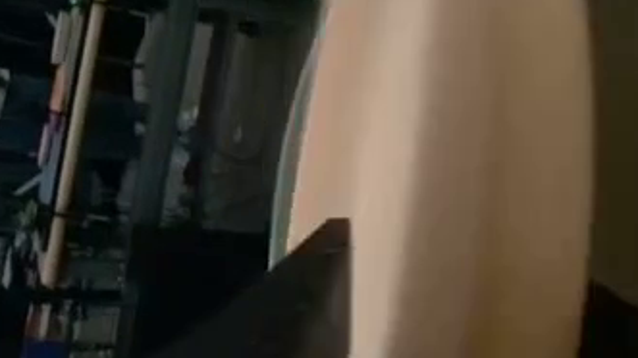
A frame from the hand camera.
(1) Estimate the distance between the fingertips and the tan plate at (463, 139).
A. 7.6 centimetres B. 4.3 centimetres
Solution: B
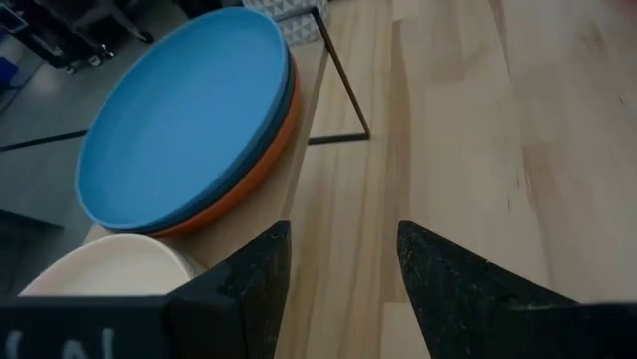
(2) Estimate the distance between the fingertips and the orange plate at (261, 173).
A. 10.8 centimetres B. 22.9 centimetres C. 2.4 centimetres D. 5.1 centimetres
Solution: A
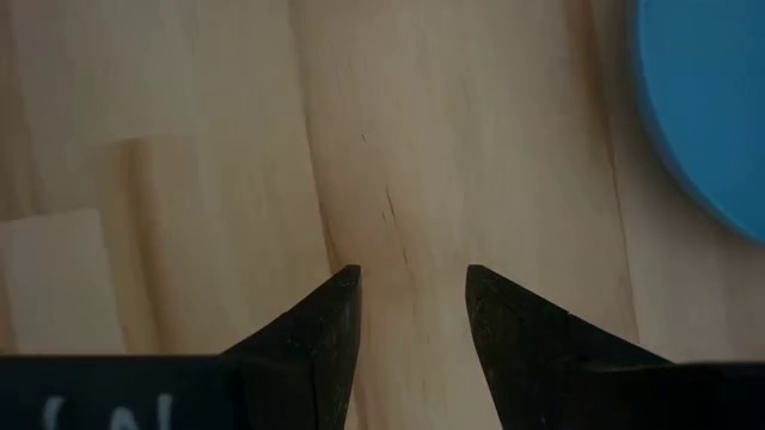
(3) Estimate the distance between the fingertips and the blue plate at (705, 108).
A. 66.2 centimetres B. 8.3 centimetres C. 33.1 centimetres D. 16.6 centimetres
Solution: D
